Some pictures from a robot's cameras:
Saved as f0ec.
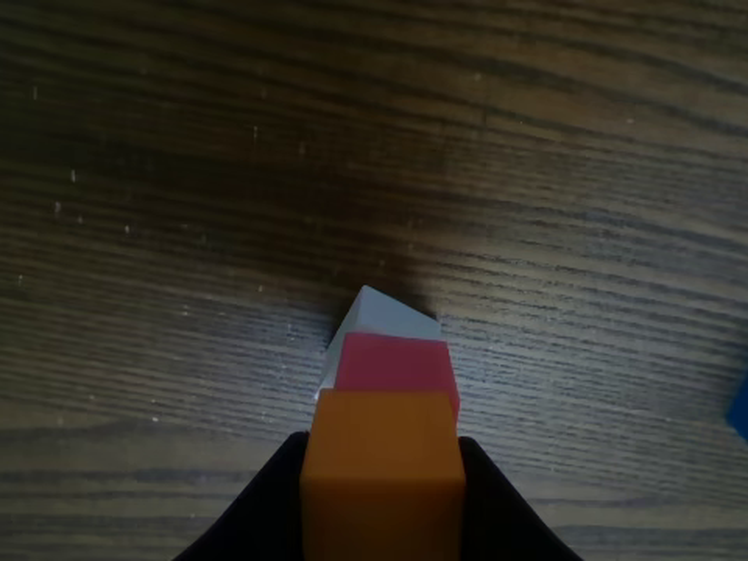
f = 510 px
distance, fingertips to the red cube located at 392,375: 2.3 cm
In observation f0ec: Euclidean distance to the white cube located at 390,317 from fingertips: 5.1 cm
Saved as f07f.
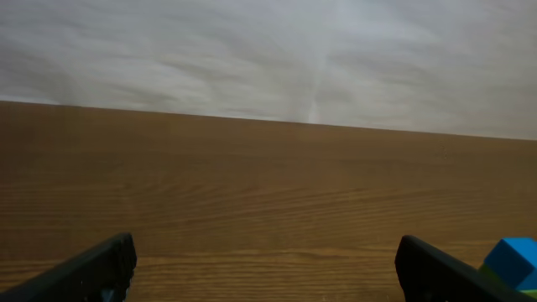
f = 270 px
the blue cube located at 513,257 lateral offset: 19.0 cm to the right
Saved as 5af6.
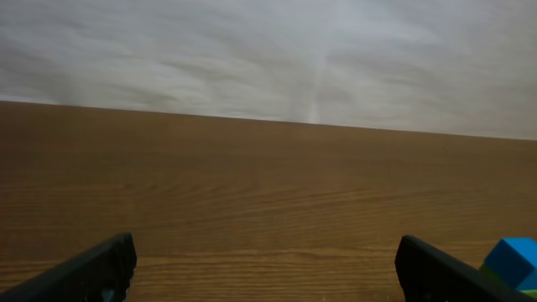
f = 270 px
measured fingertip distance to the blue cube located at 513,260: 23.3 cm
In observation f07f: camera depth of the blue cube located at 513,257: 21.1 cm
